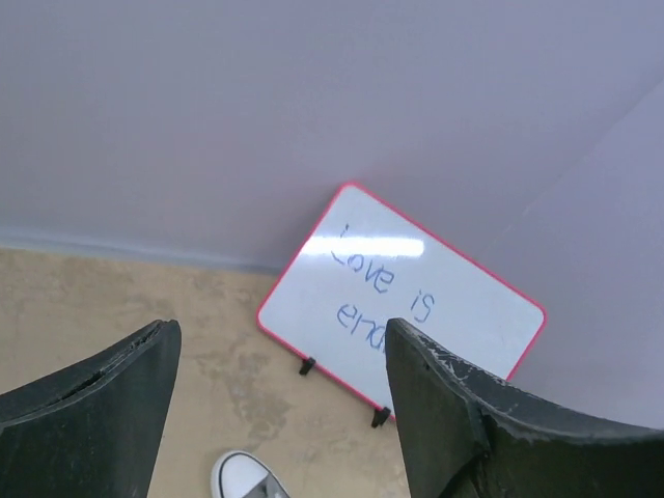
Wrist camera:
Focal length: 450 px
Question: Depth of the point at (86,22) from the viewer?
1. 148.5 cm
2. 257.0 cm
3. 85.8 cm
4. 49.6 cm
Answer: 4. 49.6 cm

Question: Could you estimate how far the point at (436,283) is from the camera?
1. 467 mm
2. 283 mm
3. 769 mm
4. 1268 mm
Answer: 3. 769 mm

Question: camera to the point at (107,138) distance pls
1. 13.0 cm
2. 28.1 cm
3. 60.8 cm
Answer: 3. 60.8 cm

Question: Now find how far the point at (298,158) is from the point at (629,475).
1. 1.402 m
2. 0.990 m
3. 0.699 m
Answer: 3. 0.699 m

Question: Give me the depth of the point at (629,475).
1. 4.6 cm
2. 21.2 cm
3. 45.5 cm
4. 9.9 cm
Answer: 1. 4.6 cm

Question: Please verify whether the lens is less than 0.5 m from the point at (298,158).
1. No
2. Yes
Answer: 1. No

